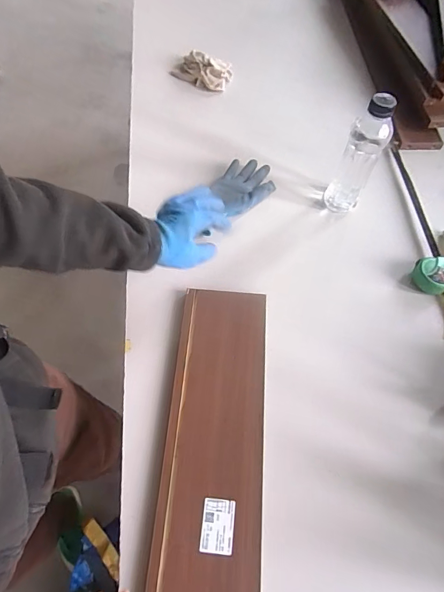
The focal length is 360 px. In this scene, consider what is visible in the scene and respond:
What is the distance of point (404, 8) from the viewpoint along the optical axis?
3.454 ft

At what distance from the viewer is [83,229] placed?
16.65 inches

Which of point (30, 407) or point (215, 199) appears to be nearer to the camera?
point (30, 407)

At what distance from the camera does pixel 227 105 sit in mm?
941

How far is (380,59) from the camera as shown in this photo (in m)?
1.021

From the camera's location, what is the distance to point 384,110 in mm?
584

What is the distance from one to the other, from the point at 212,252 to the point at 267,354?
195 mm

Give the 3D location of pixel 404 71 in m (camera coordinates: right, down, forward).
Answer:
(0.471, -0.578, 0.946)

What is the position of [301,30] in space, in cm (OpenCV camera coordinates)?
(24.9, -82.9, 115.6)

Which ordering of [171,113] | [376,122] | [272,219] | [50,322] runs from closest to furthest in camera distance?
[376,122]
[272,219]
[171,113]
[50,322]

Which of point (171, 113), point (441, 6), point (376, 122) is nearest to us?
point (376, 122)

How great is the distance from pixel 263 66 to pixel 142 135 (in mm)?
457

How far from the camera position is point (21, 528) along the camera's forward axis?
283 millimetres

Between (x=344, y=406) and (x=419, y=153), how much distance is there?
662 mm

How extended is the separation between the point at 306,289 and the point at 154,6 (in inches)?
40.97

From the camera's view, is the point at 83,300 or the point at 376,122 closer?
the point at 376,122

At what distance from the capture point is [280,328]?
2.050 ft

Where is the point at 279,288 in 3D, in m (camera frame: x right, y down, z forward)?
(0.105, -0.013, 0.662)

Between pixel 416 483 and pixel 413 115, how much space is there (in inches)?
32.23

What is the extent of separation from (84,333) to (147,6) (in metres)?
1.205

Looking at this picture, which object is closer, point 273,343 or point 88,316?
point 273,343

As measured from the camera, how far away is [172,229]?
506 millimetres

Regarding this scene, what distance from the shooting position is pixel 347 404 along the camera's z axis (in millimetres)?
566
